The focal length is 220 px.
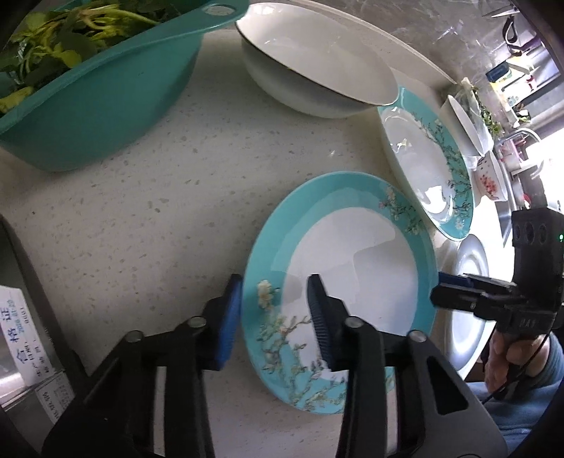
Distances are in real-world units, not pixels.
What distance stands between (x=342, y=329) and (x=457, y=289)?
0.148 metres

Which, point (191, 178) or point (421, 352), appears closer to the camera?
point (421, 352)

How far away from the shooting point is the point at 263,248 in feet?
0.408

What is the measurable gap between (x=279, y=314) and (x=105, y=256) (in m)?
0.121

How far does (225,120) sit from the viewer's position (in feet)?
0.521

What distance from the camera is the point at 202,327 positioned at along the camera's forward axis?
2.76 inches

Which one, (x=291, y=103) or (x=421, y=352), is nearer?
(x=421, y=352)

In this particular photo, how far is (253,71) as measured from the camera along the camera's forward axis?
155 millimetres

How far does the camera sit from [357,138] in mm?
204

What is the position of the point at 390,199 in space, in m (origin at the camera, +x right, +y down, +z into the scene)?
(0.102, -0.023, 0.174)

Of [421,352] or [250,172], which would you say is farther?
[250,172]

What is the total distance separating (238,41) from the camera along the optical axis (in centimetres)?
18.6

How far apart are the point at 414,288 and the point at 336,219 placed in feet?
0.365

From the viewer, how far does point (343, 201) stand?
15.7 centimetres

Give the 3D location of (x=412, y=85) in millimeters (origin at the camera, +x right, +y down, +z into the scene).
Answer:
(275, -281, 302)

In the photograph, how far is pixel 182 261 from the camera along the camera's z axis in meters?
0.128

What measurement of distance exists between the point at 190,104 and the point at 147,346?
174mm

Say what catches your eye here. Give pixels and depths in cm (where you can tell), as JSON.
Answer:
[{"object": "smaller teal plate", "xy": [353, 254], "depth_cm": 15.8}, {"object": "pale speckled countertop", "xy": [148, 197], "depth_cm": 12.8}, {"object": "white plate", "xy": [466, 330]}, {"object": "white bowl", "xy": [317, 70], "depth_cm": 19.8}]
